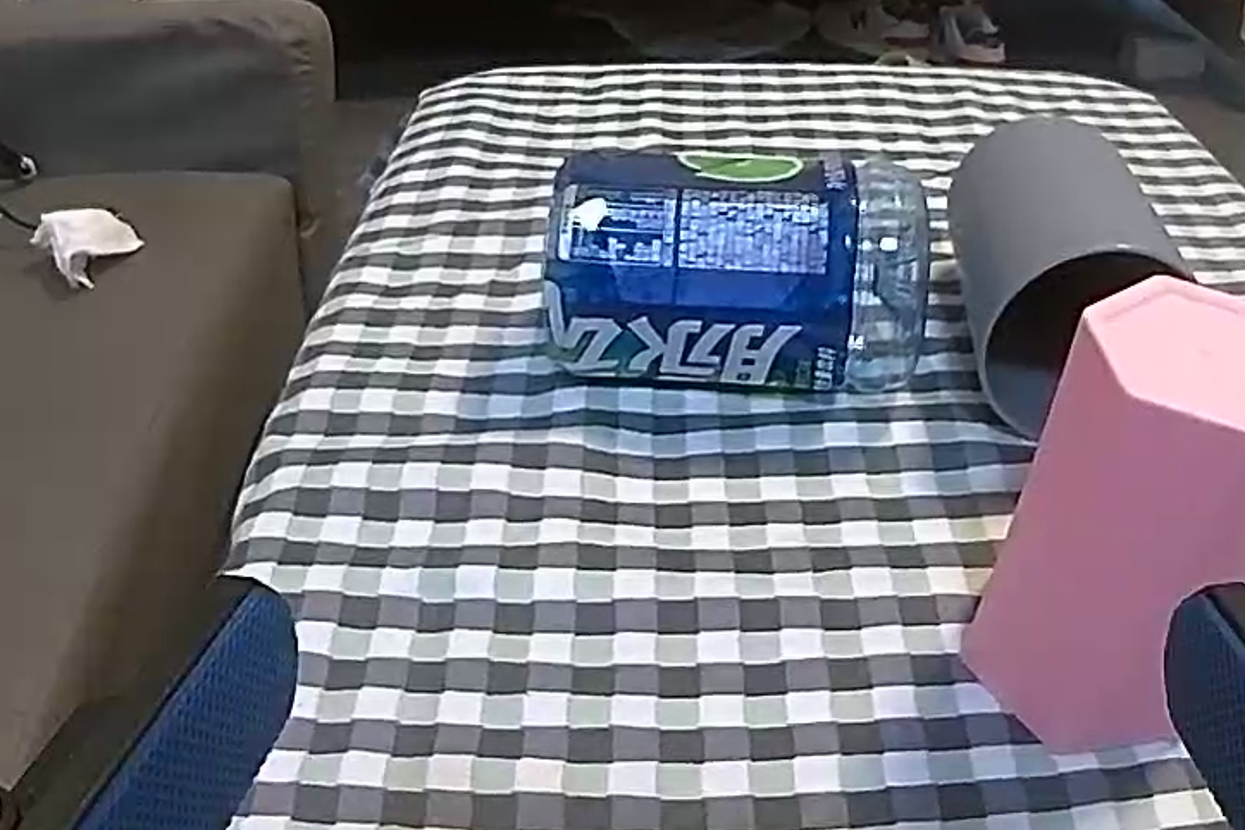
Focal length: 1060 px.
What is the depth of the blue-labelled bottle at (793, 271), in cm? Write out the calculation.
True size: about 10.9 cm
Opposite edges: (545, 256), (927, 280)
Apparent size = sqrt((927 - 545)^2 + (280 - 256)^2) = 383 px
Distance from the camera = focal length * true size / apparent size = 1060 * 10.9 / 383 = 30.2 cm
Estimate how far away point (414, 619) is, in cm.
24.7
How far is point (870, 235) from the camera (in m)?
0.296
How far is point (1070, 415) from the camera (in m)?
0.201
